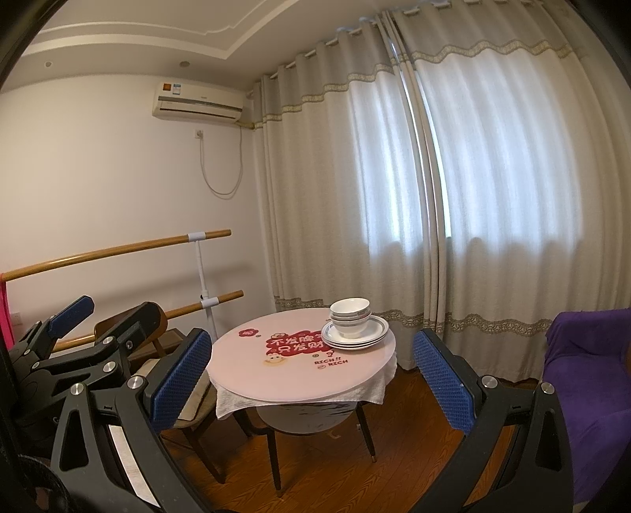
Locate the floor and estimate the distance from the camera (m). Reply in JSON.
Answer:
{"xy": [323, 462], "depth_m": 0.846}

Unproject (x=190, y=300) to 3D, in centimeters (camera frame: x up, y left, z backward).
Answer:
(-32.3, 96.2, -175.8)

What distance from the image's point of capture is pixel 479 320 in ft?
3.712

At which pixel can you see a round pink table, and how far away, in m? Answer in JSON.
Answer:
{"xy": [292, 375], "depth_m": 0.561}

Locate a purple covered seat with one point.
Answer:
(584, 379)

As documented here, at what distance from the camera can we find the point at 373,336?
25.92 inches

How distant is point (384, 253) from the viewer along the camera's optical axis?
1455 millimetres

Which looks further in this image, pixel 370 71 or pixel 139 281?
pixel 139 281

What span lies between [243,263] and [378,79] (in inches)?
72.73

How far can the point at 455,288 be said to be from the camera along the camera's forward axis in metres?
1.181

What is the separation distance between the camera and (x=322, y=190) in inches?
65.97

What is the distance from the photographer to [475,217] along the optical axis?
1.048m

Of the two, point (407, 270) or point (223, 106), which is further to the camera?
point (223, 106)

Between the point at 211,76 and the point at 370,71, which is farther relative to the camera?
the point at 211,76

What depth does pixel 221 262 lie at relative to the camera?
78.44 inches

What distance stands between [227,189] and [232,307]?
1.060 meters

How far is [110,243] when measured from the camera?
49.74 inches

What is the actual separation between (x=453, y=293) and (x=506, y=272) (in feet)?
1.118

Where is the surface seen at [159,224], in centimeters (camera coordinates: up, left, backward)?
(26.4, 113.6, -156.5)

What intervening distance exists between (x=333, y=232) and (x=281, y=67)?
1.562m
